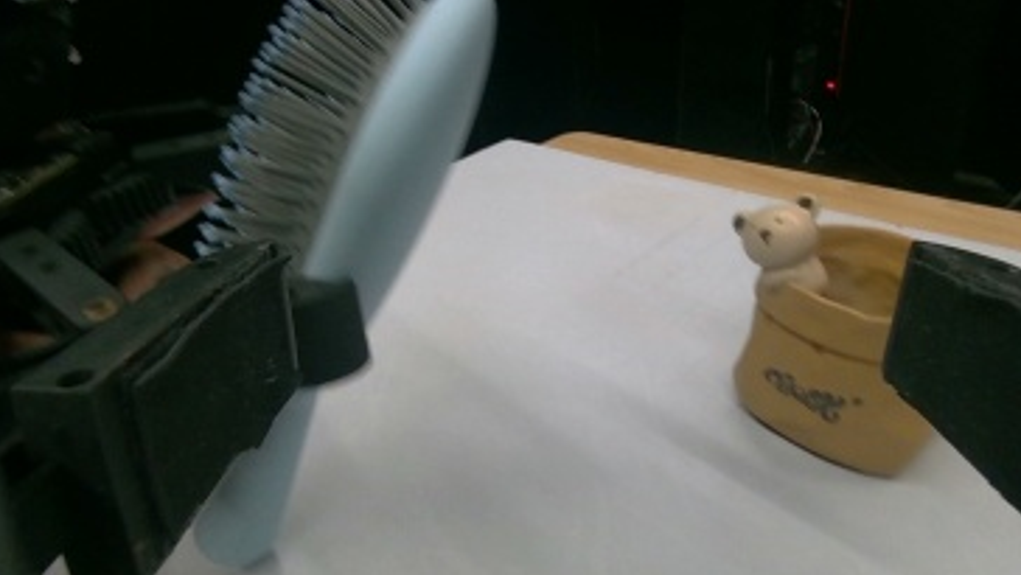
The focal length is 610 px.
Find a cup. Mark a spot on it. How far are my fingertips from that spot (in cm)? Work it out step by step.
Where the fingertips would meet: at (585, 279), depth ≈ 11.2 cm
Cup: at (828, 382), depth ≈ 23.0 cm
Forward = object depth - fingertip depth = 23.0 - 11.2 = 11.8 cm
Right of the fingertips ≈ 10.2 cm
Down from the fingertips ≈ 4.6 cm
Distance = sqrt(forward^2 + right^2 + down^2) = sqrt(11.8^2 + 10.2^2 + 4.6^2) = 16.3 cm
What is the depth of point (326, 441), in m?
0.298
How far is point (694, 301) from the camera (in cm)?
36.3
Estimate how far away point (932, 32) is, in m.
1.436
